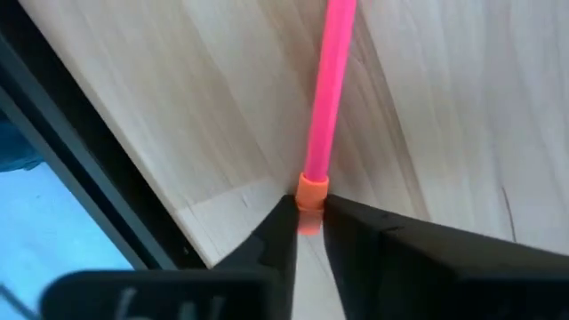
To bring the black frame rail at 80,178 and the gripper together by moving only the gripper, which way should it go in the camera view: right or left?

Left.

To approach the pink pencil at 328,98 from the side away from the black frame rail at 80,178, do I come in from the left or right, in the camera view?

Right.

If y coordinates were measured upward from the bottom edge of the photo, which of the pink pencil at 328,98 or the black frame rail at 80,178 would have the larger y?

The pink pencil.

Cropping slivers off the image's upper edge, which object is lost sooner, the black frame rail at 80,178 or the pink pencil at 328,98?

The pink pencil.

